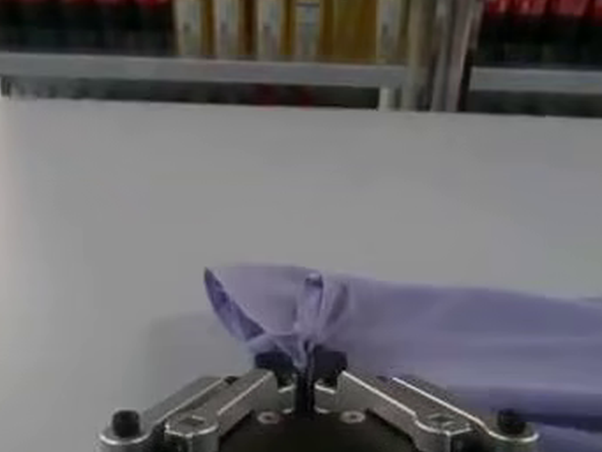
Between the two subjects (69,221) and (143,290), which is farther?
(69,221)

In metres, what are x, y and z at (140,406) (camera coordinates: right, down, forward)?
(-0.064, 0.072, 0.229)

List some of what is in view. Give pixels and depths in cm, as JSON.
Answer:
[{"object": "fabric", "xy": [579, 354], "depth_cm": 28.7}]

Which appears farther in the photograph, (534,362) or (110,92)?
(110,92)

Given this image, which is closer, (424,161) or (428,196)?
(428,196)

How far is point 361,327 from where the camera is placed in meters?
0.284

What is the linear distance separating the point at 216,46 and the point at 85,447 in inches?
37.04

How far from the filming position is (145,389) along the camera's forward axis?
0.239 m

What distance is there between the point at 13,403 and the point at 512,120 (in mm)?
501

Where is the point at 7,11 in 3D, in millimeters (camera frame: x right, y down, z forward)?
(-529, -387, 1009)

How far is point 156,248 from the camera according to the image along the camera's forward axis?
0.336 m

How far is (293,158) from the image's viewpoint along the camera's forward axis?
465 millimetres

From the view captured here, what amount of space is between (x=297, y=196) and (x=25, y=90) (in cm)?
114.3

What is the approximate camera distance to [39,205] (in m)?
0.370

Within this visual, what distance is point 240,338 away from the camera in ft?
0.899

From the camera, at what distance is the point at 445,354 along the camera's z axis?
0.280 meters

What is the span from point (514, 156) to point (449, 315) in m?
0.249

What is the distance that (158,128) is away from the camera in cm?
50.4
